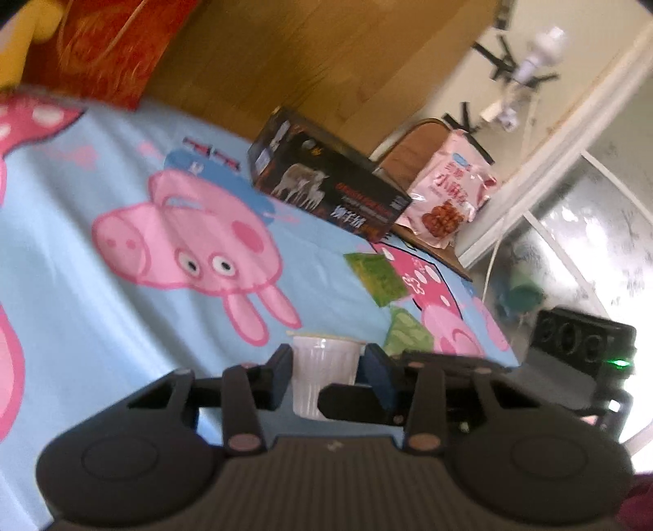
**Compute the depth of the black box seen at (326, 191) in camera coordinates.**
34.3cm

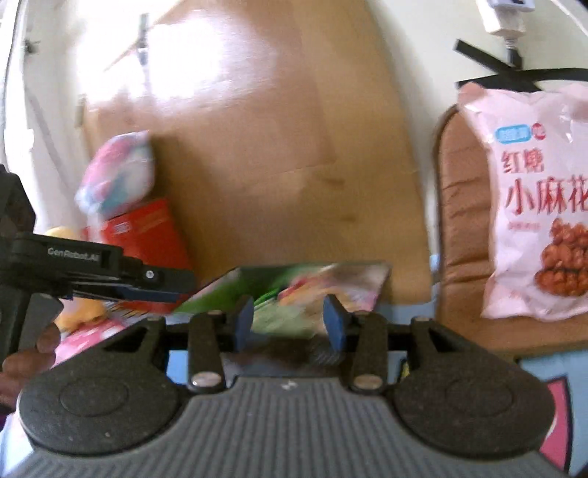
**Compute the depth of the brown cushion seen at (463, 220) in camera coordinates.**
28.9cm

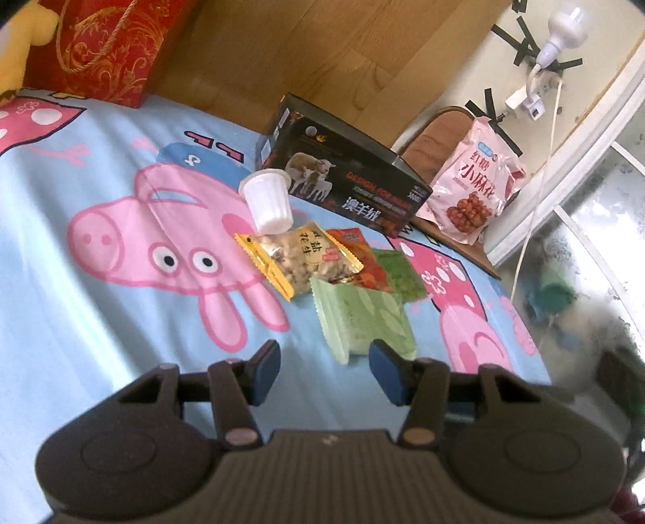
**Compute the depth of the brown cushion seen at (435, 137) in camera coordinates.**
49.9cm

